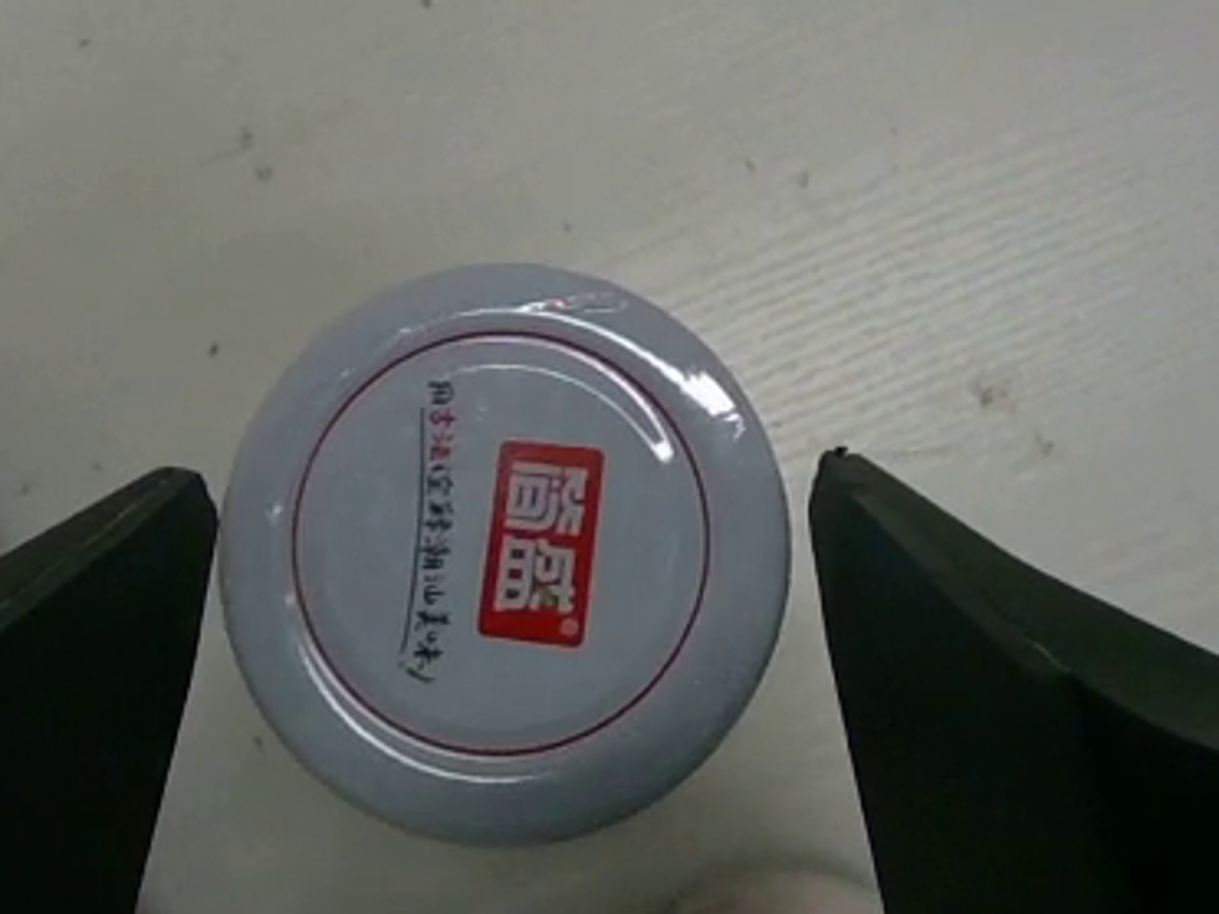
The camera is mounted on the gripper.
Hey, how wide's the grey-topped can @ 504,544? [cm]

6.0 cm

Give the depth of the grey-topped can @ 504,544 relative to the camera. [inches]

5.3 in

